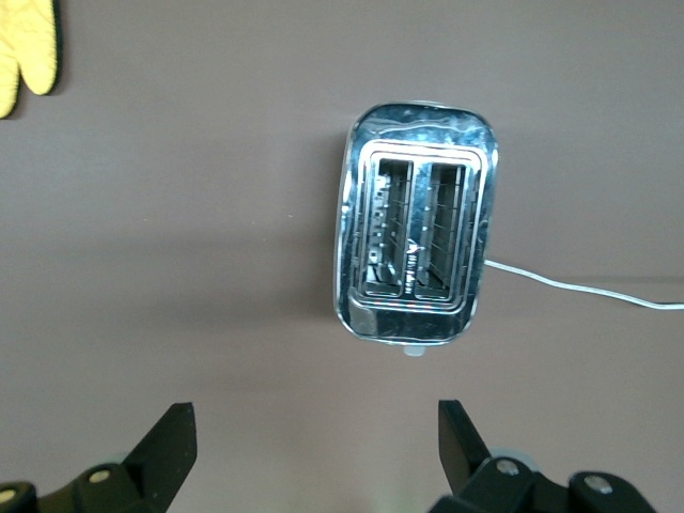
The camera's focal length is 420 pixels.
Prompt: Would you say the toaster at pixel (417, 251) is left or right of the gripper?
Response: right

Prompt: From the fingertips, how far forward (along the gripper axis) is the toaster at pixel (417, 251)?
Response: 26.3 centimetres

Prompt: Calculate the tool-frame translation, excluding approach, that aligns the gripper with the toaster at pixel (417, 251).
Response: 8.7 centimetres to the right, 3.6 centimetres up

